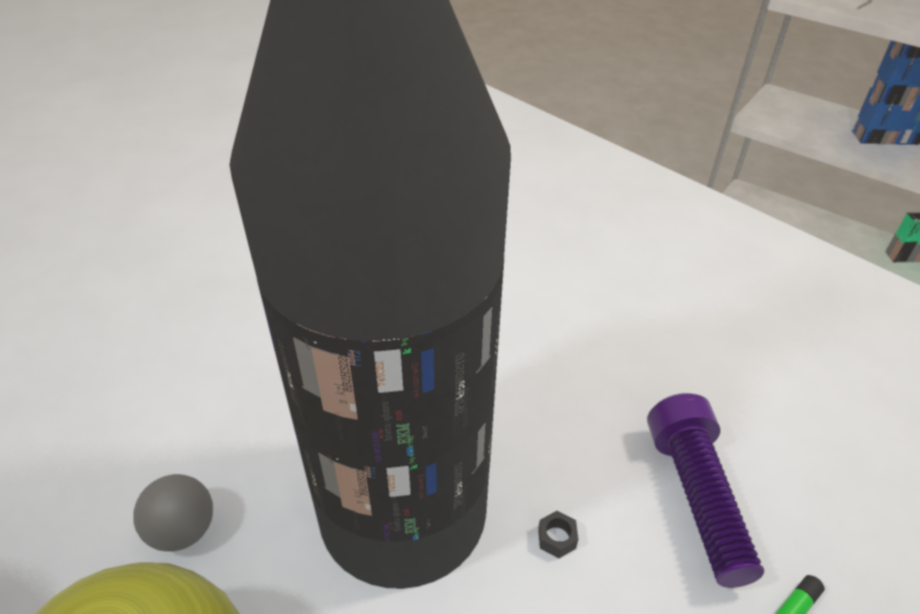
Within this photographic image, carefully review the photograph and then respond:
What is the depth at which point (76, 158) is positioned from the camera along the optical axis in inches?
20.79

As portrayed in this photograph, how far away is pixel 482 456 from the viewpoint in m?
0.265

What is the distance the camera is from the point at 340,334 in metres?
0.192

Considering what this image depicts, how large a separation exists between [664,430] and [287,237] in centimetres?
21.9

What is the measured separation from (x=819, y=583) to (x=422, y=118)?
25.5 centimetres

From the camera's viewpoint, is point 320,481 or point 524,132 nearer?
point 320,481

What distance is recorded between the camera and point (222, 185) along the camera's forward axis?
505 millimetres

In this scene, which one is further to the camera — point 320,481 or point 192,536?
point 192,536

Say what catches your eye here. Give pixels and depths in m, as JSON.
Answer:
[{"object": "bolt", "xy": [705, 485], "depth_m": 0.307}, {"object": "ball", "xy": [172, 512], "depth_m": 0.289}]

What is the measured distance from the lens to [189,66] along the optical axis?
63.8 centimetres

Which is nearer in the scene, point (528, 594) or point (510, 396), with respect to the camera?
point (528, 594)

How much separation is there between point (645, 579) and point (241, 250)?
305mm

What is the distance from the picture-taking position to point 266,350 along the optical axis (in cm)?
39.2

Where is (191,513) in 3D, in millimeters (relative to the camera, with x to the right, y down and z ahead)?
(-110, 85, 292)

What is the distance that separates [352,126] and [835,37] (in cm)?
271.1

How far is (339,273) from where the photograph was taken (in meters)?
0.176

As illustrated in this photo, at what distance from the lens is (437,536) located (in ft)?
0.900

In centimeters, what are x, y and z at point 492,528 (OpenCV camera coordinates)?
(1.4, 9.8, 31.7)
